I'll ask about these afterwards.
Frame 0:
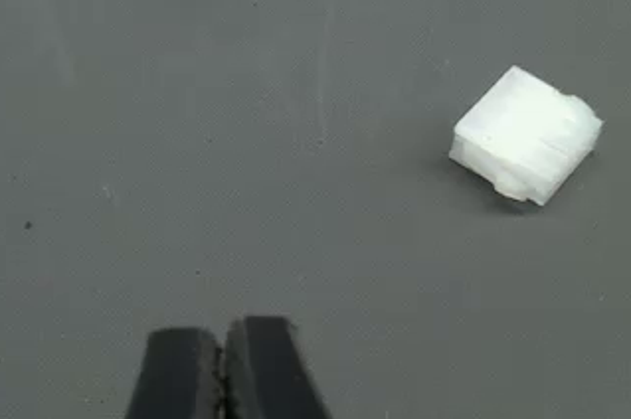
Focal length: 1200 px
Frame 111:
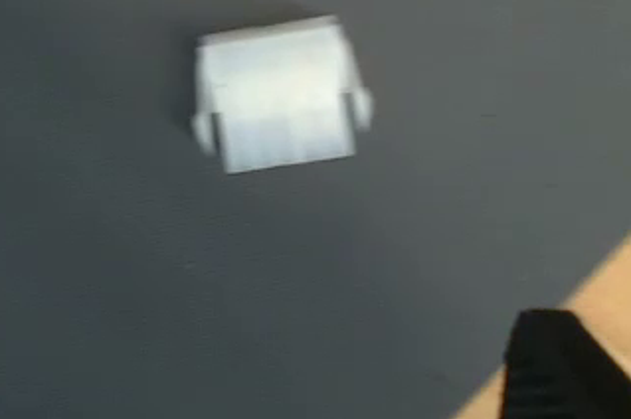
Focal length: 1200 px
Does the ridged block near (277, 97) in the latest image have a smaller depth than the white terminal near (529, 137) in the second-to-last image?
yes
